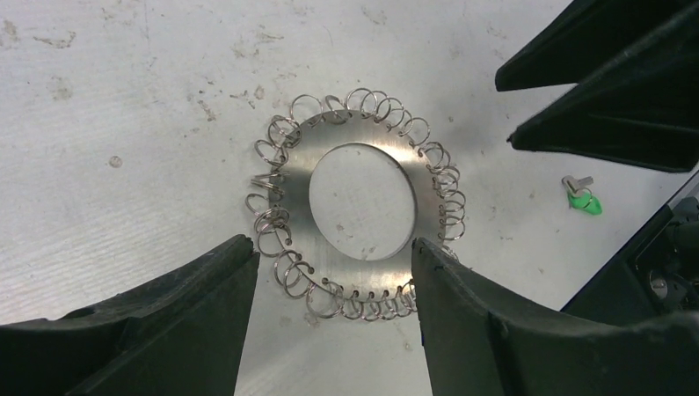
<question>Between point (443, 204) and point (117, 16), which is at greater depth?</question>
<answer>Point (443, 204).</answer>
<question>Range to point (672, 91), in centimeters?</question>
<answer>16.6 centimetres.</answer>
<question>Please report the distance between the lens and point (58, 223). (Unit: centimeters)</question>
<answer>18.8 centimetres.</answer>
<question>Between point (467, 196) and point (163, 106), what's closest to the camera?</question>
<answer>Point (163, 106).</answer>
<question>what depth is point (559, 280) at
(Unit: centimeters)</question>
<answer>34.6 centimetres.</answer>
<question>how far away is point (672, 91) from point (443, 204)
(Unit: centimeters)</question>
<answer>16.3 centimetres.</answer>
